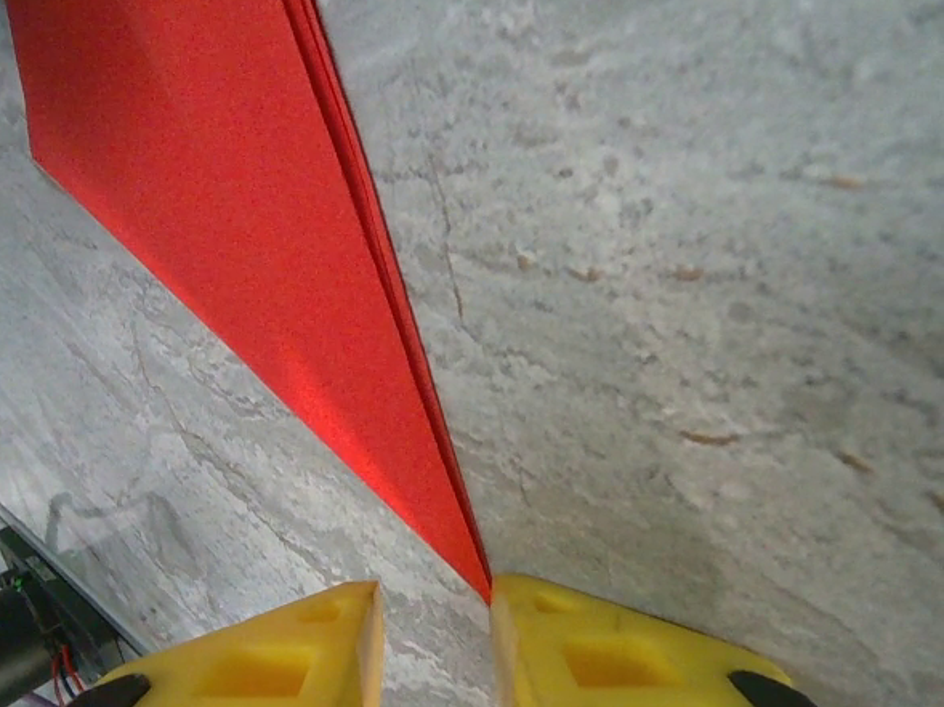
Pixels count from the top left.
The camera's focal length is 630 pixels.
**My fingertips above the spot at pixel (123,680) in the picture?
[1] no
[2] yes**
2

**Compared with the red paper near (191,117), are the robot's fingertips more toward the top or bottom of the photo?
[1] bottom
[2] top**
1

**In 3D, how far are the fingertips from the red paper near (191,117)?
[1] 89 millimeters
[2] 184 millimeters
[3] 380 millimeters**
1

